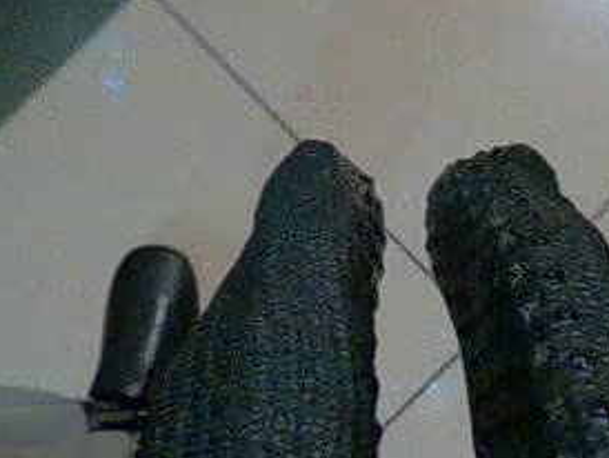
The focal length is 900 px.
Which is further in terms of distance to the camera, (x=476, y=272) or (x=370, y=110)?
(x=370, y=110)

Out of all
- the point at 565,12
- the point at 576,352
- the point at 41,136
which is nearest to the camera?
the point at 576,352

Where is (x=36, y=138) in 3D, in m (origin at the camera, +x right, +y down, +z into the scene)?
(-0.214, -0.073, 0.721)

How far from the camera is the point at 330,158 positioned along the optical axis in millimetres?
98

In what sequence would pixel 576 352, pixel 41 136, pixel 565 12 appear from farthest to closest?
pixel 41 136, pixel 565 12, pixel 576 352

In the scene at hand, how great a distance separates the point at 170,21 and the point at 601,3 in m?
0.331

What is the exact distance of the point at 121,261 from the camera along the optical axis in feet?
2.251

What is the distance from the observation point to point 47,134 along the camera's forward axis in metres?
0.719

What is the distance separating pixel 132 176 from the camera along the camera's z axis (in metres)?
0.698

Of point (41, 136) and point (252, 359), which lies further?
point (41, 136)

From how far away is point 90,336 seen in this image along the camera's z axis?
695mm

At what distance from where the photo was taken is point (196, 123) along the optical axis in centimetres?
68.8

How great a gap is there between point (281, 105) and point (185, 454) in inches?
24.28

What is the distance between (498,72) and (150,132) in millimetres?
271

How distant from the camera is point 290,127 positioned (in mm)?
669

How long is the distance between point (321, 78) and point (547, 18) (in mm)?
174

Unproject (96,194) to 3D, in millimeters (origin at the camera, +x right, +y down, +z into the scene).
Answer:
(-161, -28, 704)

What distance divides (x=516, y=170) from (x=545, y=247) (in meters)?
0.018

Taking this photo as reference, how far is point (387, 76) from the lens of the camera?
65.4cm

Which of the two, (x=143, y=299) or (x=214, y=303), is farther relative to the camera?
(x=143, y=299)

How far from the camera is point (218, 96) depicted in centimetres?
68.4

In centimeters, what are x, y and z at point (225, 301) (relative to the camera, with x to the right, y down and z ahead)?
(-0.6, 0.6, 7.4)
